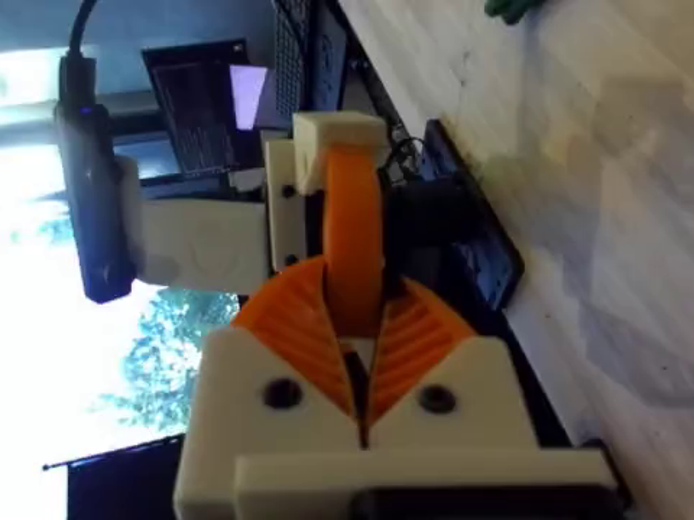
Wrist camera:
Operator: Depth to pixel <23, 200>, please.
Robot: 3.04 m
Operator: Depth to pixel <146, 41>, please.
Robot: 3.03 m
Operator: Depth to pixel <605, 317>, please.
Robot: 0.33 m
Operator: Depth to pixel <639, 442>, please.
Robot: 0.32 m
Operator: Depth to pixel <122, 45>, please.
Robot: 3.02 m
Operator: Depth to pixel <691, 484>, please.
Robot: 0.29 m
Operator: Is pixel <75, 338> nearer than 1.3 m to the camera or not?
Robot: nope
